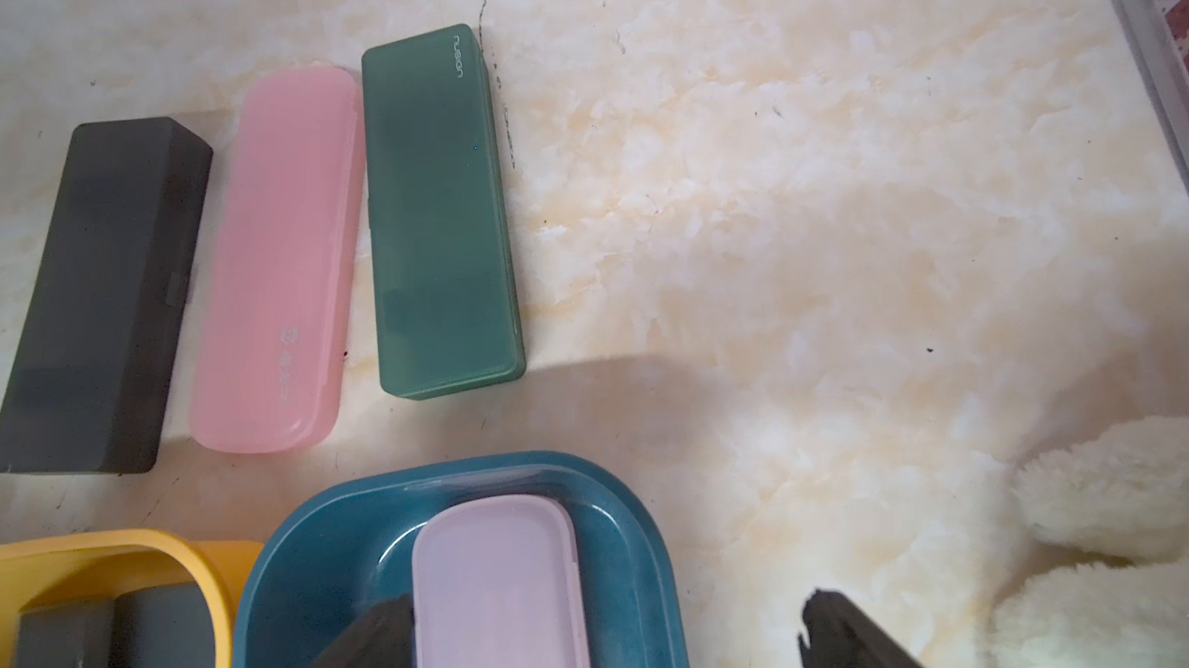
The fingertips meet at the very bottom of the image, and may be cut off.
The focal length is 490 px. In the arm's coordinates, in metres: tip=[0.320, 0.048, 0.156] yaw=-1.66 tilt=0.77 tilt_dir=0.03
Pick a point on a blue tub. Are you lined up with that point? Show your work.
Blue tub: at (335, 558)
Going straight down, the gripper lands at: (645, 570)
Offset right in the image ~ -0.140 m
Offset up in the image ~ 0.005 m
Image right, in the arm's axes = (cos(yaw), sin(yaw)) = (cos(-1.66), sin(-1.66)) = (-0.089, -0.996)
Image up, in the arm's axes = (-sin(yaw), cos(yaw)) = (0.996, -0.089)
Move = offset right * image right + offset up * image up = -0.140 * (-0.089, -0.996) + 0.005 * (0.996, -0.089) = (0.017, 0.139) m
New position = tip + move = (0.320, 0.048) + (0.017, 0.139) = (0.337, 0.187) m
Length of the move = sqrt(0.017**2 + 0.139**2) = 0.140 m
Lined up (within 0.02 m)? 0.140 >= 0.02, so no
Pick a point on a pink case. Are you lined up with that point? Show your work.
Pink case: at (268, 375)
Going straight down, the gripper lands at: (645, 570)
Offset right in the image ~ -0.204 m
Offset up in the image ~ 0.089 m
Image right, in the arm's axes = (cos(yaw), sin(yaw)) = (cos(-1.66), sin(-1.66)) = (-0.089, -0.996)
Image up, in the arm's axes = (-sin(yaw), cos(yaw)) = (0.996, -0.089)
Move = offset right * image right + offset up * image up = -0.204 * (-0.089, -0.996) + 0.089 * (0.996, -0.089) = (0.107, 0.195) m
New position = tip + move = (0.320, 0.048) + (0.107, 0.195) = (0.427, 0.243) m
Length of the move = sqrt(0.107**2 + 0.195**2) = 0.222 m
Lined up (within 0.02 m)? 0.222 >= 0.02, so no
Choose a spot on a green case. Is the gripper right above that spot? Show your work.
Green case: at (436, 215)
Going straight down, the gripper lands at: (645, 570)
Offset right in the image ~ -0.112 m
Offset up in the image ~ 0.170 m
Image right, in the arm's axes = (cos(yaw), sin(yaw)) = (cos(-1.66), sin(-1.66)) = (-0.089, -0.996)
Image up, in the arm's axes = (-sin(yaw), cos(yaw)) = (0.996, -0.089)
Move = offset right * image right + offset up * image up = -0.112 * (-0.089, -0.996) + 0.170 * (0.996, -0.089) = (0.179, 0.096) m
New position = tip + move = (0.320, 0.048) + (0.179, 0.096) = (0.499, 0.144) m
Length of the move = sqrt(0.179**2 + 0.096**2) = 0.203 m
Lined up (within 0.02 m)? 0.203 >= 0.02, so no
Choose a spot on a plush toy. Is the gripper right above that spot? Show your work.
Plush toy: at (1155, 633)
Going straight down, the gripper lands at: (645, 570)
Offset right in the image ~ 0.159 m
Offset up in the image ~ -0.008 m
Image right, in the arm's axes = (cos(yaw), sin(yaw)) = (cos(-1.66), sin(-1.66)) = (-0.089, -0.996)
Image up, in the arm's axes = (-sin(yaw), cos(yaw)) = (0.996, -0.089)
Move = offset right * image right + offset up * image up = 0.159 * (-0.089, -0.996) + (-0.008) * (0.996, -0.089) = (-0.022, -0.158) m
New position = tip + move = (0.320, 0.048) + (-0.022, -0.158) = (0.298, -0.110) m
Length of the move = sqrt((-0.022)**2 + (-0.158)**2) = 0.160 m
Lined up (within 0.02 m)? 0.160 >= 0.02, so no
